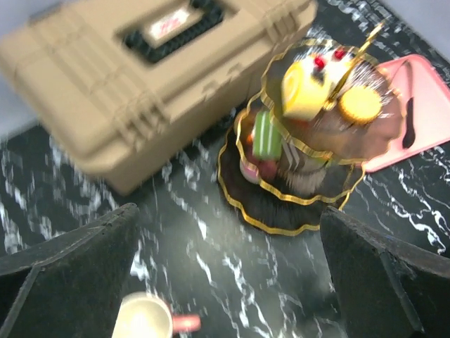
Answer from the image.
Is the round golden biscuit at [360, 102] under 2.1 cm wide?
No.
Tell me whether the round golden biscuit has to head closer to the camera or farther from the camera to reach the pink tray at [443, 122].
Farther.
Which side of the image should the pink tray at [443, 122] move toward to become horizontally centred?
Left.
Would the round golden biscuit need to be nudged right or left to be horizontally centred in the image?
Left.
